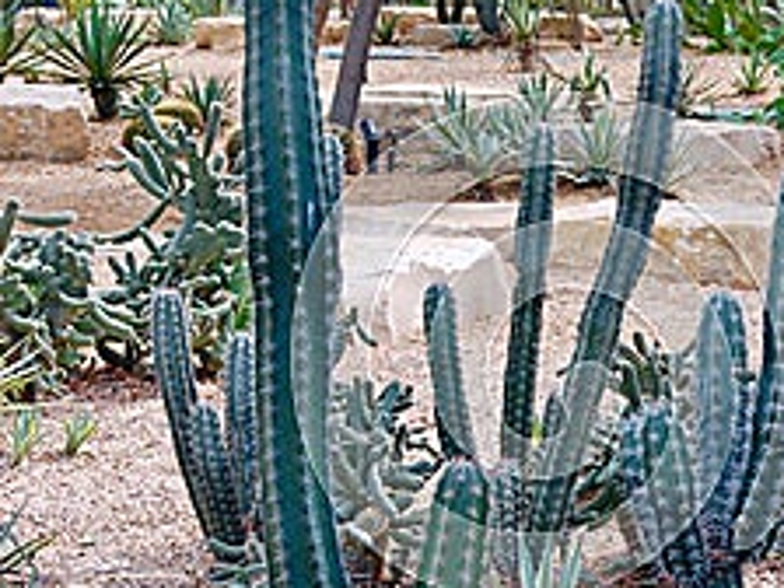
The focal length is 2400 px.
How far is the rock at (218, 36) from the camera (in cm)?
1801.6
